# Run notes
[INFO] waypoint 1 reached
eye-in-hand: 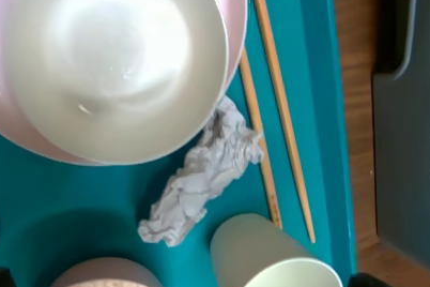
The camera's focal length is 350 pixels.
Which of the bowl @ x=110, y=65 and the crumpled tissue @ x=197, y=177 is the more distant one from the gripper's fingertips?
The bowl
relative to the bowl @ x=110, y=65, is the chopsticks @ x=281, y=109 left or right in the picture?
Right
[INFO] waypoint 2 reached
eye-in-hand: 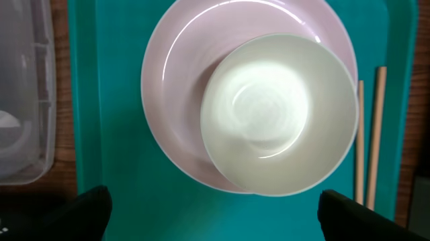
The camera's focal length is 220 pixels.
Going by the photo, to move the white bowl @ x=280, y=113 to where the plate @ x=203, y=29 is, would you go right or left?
Left
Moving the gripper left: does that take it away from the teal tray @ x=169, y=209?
No
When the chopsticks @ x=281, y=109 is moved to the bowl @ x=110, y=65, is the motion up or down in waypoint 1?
Up
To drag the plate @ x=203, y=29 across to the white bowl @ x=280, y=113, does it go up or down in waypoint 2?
Down
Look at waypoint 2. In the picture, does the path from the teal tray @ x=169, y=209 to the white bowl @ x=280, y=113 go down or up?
Up
